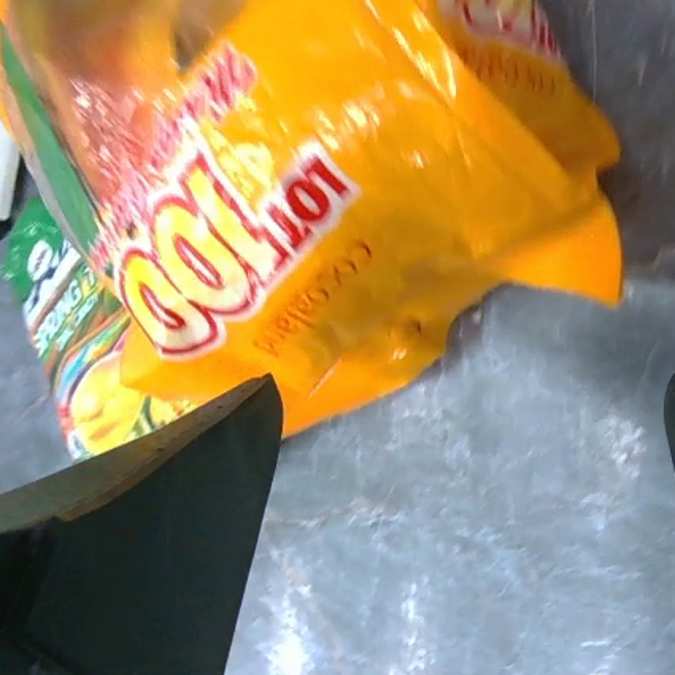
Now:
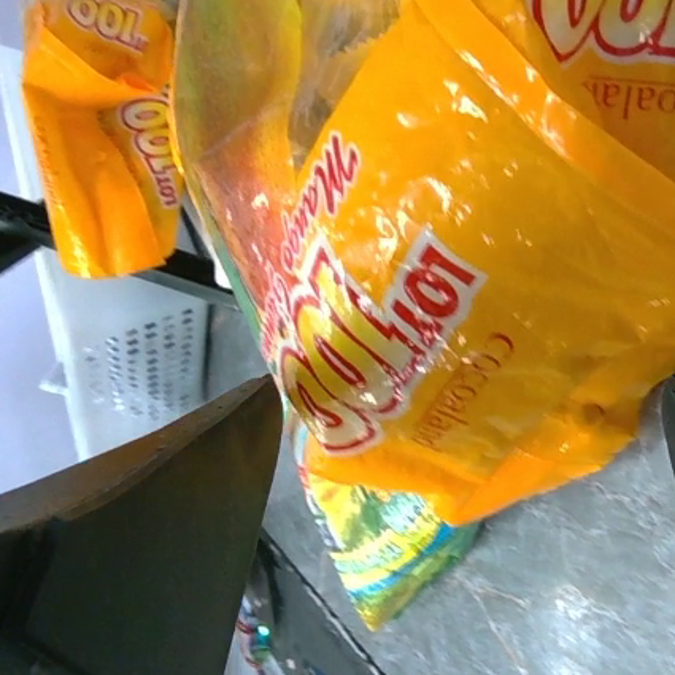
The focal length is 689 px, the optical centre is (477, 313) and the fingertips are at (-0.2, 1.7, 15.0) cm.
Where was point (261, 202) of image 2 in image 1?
[130, 100]
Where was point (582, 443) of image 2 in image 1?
[398, 358]
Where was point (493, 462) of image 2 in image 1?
[320, 372]
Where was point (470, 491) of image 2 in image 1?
[298, 399]
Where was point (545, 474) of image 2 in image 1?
[360, 388]
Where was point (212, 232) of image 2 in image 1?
[39, 132]
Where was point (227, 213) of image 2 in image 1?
[78, 108]
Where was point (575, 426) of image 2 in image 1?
[396, 340]
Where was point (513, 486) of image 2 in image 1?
[328, 401]
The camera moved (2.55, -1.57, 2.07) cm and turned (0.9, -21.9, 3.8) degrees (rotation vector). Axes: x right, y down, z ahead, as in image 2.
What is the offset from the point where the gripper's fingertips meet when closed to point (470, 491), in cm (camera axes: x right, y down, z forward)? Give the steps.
Same point in image 1: (298, 399)
Lens distortion: small
Corrected for the turn = (298, 399) rotated by (-0.9, 21.9, -3.8) degrees = (572, 411)
Shift in x = 572 - 470 = 102 px
Pixels from centre = 572 - 477 = 95 px
Depth = (focal length * move right - pixels from centre * move ahead) / shift = (689 * 2.55 - 95 * 2.07) / 102 = (1756.95 - 196.65) / 102 = 1560.3 / 102 = 15.3 cm
Right of the camera = (x - centre x) * depth / focal length = (470 - 477) * 15.3 / 689 = -0.2 cm
Down from the camera = (y - centre y) * depth / focal length = (491 - 313) * 15.3 / 689 = 4.0 cm
From the fingertips = (right, down, depth) - fingertips = (-0.2, 4.0, 15.3) - (-0.2, 1.7, 15.0) = (0.0, 2.3, 0.3) cm
Between the fingers? maybe
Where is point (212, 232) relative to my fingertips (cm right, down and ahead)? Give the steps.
Same point in image 1: (39, 132)
Lens distortion: small
Corrected for the turn = (39, 132) rotated by (-0.9, 21.9, -3.8) degrees = (341, 186)
Shift in x = 341 - 212 = 129 px
Pixels from centre = 341 - 477 = -136 px
Depth = (focal length * move right - pixels from centre * move ahead) / shift = (689 * 2.55 - (-136) * 2.07) / 129 = (1756.95 - (-281.52)) / 129 = 2038.47 / 129 = 15.8 cm
Right of the camera = (x - centre x) * depth / focal length = (212 - 477) * 15.8 / 689 = -6.1 cm
Down from the camera = (y - centre y) * depth / focal length = (232 - 313) * 15.8 / 689 = -1.9 cm
From the fingertips = (right, down, depth) - fingertips = (-6.1, -1.9, 15.8) - (-0.2, 1.7, 15.0) = (-5.9, -3.6, 0.8) cm
Between the fingers? no
